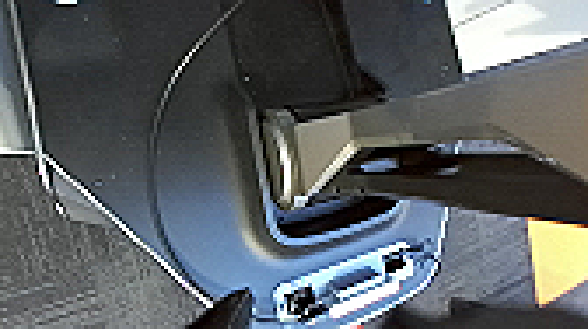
what is distance of the point at (190, 250) to the camera
(A) 30 inches
(B) 15 inches
(B)
Can you tell if the point at (281, 309) is more than 39 inches away from the camera?
(A) No
(B) Yes
(A)
Need depth of the point at (103, 103) from the camera.
(A) 4 inches
(B) 14 inches
(C) 2 inches
(D) 8 inches
(B)
